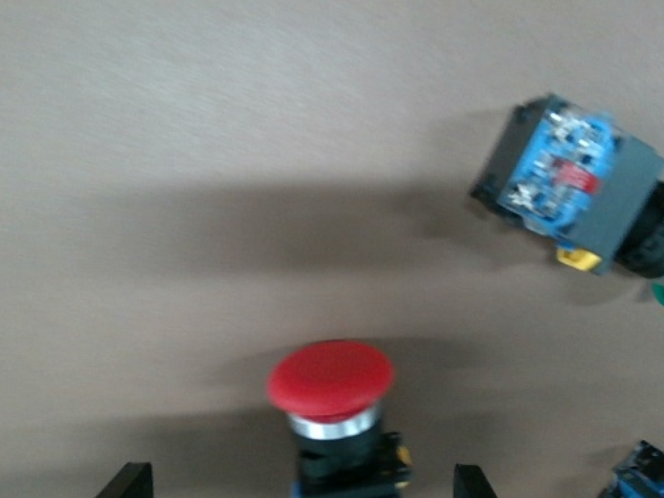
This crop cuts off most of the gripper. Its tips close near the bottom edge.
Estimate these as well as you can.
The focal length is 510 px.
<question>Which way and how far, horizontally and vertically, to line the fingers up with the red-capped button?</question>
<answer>right 0.3 inches, up 1.3 inches</answer>
